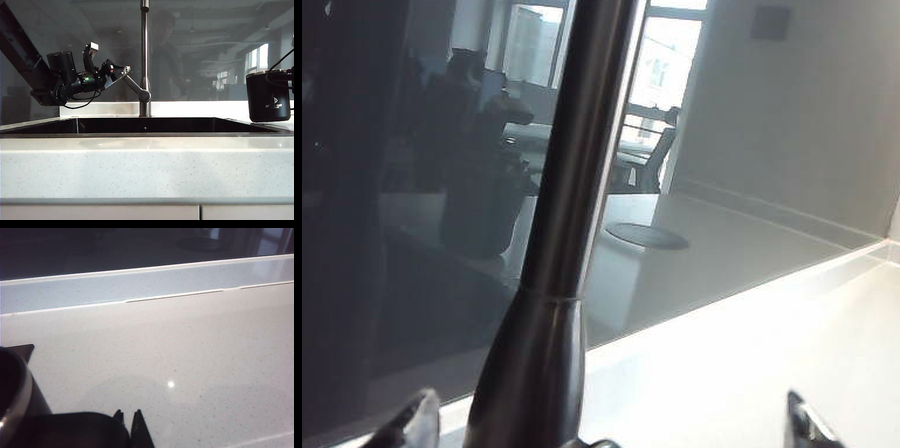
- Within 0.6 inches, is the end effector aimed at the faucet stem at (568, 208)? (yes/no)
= No.
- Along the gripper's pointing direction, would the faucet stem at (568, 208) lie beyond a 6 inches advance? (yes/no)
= No.
